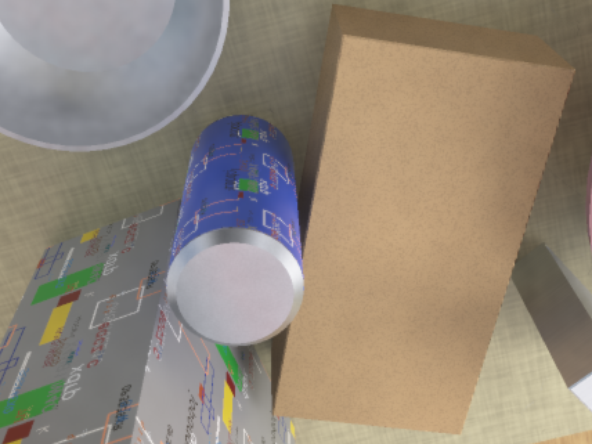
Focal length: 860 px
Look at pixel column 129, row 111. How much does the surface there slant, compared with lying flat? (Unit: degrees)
58
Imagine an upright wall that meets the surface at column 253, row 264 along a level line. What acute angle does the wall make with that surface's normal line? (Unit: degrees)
0
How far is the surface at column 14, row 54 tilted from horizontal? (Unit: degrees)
35
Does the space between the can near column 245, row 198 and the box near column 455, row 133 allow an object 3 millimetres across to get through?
yes
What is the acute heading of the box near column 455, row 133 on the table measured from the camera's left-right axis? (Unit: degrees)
81
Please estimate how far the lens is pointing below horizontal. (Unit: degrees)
63
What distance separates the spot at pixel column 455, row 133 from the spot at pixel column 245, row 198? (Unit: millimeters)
103
